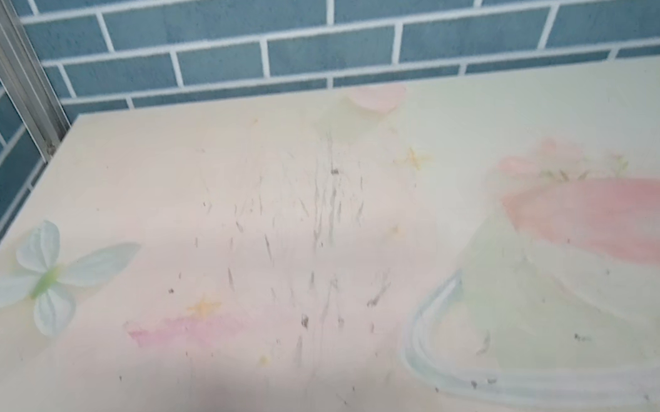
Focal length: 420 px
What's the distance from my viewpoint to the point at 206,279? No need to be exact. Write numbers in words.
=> Twenty-seven centimetres.
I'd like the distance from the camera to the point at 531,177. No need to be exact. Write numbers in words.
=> Thirty-four centimetres.
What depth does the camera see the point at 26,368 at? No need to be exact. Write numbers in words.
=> Twenty-two centimetres.
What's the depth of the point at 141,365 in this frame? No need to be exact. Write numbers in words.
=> Twenty-two centimetres.
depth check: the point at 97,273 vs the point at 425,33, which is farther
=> The point at 425,33.
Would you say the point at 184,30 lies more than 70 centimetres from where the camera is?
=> Nope.
